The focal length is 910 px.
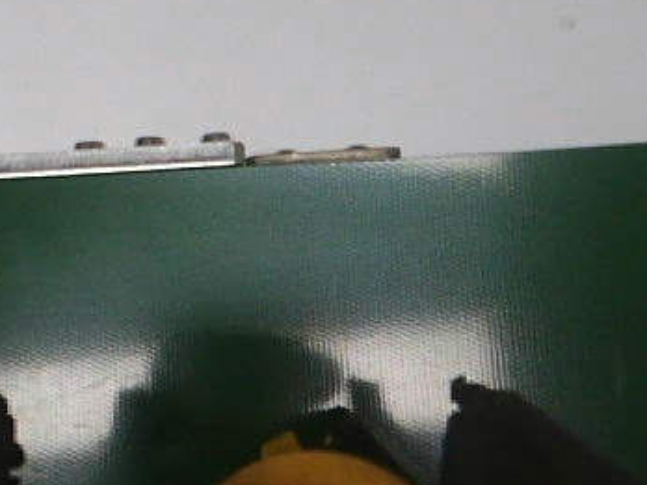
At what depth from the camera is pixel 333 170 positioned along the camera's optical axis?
19.4cm

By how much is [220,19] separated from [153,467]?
138 millimetres

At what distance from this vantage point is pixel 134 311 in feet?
0.616

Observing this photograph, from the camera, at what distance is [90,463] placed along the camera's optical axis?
18.3cm

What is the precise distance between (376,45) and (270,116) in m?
0.037

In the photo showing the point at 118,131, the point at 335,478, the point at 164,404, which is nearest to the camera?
the point at 335,478

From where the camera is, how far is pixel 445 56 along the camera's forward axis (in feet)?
0.875

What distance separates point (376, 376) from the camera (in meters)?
0.189

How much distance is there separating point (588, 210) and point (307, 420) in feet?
0.237

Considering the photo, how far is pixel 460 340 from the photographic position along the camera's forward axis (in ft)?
0.628

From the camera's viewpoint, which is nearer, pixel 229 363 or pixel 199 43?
pixel 229 363

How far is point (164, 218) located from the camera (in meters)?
0.190

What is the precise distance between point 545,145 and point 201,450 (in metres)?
0.135

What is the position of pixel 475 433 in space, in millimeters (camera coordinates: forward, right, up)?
(115, 18, -24)

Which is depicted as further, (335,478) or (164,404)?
(164,404)

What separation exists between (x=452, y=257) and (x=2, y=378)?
9.7cm

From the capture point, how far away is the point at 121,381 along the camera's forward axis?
0.186 m

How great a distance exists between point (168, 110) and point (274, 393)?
0.345ft

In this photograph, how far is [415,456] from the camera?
0.188m

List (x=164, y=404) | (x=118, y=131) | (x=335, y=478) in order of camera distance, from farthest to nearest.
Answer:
(x=118, y=131) → (x=164, y=404) → (x=335, y=478)

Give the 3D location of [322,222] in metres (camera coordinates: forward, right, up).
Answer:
(0.192, 0.000, 0.004)

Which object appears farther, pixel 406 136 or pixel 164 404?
pixel 406 136

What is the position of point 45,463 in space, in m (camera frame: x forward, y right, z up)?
(0.183, -0.057, -0.045)
